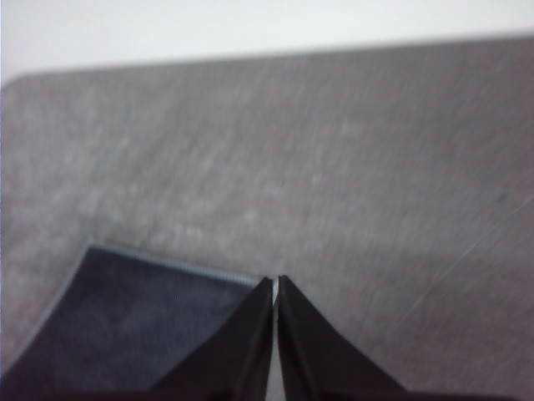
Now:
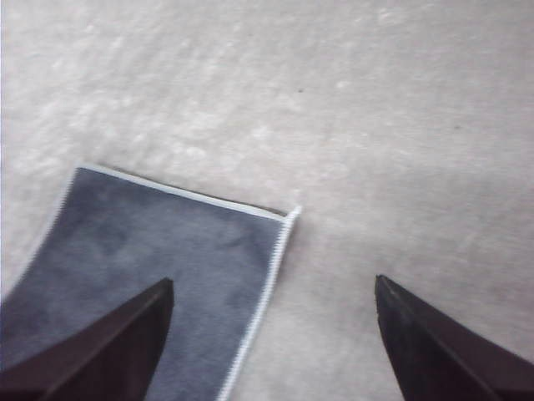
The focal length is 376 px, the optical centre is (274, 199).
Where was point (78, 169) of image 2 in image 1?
[89, 247]
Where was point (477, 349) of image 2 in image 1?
on the gripper
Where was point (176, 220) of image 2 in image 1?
[177, 290]
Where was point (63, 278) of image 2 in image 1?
[70, 346]
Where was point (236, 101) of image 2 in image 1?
[229, 191]
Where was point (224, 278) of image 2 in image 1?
hidden
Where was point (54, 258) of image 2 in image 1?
[61, 328]
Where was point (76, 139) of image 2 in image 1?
[85, 222]
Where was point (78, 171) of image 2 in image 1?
[88, 249]
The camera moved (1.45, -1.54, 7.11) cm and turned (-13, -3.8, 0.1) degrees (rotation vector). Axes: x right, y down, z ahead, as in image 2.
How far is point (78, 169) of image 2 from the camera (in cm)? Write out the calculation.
In image 1: (89, 247)
Lens distortion: small
Without the rotation = (89, 247) rotated by (13, 3.8, -0.1) degrees = (120, 161)
Shift in x = 120 - 78 = 42 px
Pixels from centre = 120 - 274 = -154 px
Depth = (focal length * move right - pixels from centre * move ahead) / shift = (376 * 1.45 - (-154) * 7.11) / 42 = (545.2 - (-1094.94)) / 42 = 1640.14 / 42 = 39.1 cm
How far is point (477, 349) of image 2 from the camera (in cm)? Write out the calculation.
In image 1: it moves with the camera, so can't triangulate
Depth ~ 8.0 cm
